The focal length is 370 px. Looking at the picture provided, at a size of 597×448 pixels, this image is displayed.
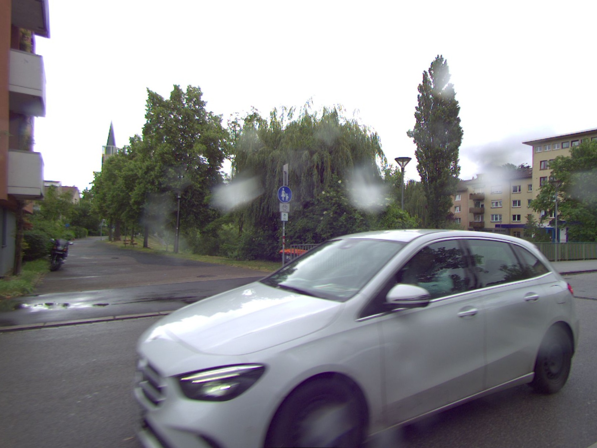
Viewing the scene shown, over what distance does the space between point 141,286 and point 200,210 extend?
2015cm

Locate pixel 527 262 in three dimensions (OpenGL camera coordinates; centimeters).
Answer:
(230, -37, -364)

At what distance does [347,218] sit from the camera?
14.9 m

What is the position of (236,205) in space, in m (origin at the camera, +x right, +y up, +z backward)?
(-3.34, 0.96, -19.84)

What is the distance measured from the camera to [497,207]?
246 ft

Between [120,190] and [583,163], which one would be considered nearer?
[120,190]

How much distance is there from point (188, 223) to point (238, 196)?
12.2 meters

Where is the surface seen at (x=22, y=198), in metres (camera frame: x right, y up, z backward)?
(-9.50, 0.86, -12.86)

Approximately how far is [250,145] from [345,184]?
20.5 ft

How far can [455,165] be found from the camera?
68520mm

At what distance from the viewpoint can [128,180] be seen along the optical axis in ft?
96.6

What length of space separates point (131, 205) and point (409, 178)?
177 ft

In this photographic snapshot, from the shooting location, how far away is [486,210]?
253 feet

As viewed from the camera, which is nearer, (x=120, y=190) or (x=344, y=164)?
(x=344, y=164)

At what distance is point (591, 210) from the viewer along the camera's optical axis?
154 ft

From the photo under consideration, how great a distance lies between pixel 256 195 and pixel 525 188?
227 ft

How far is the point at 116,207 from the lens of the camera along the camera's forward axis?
38.8 m

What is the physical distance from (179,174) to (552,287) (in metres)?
28.7

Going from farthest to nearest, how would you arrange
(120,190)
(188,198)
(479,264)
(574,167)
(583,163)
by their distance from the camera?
(574,167)
(583,163)
(120,190)
(188,198)
(479,264)

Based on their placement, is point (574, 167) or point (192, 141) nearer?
point (192, 141)

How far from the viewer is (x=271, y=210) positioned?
18694mm

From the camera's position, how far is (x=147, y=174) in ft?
93.5

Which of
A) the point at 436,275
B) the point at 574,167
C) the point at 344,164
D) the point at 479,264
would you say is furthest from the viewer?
the point at 574,167
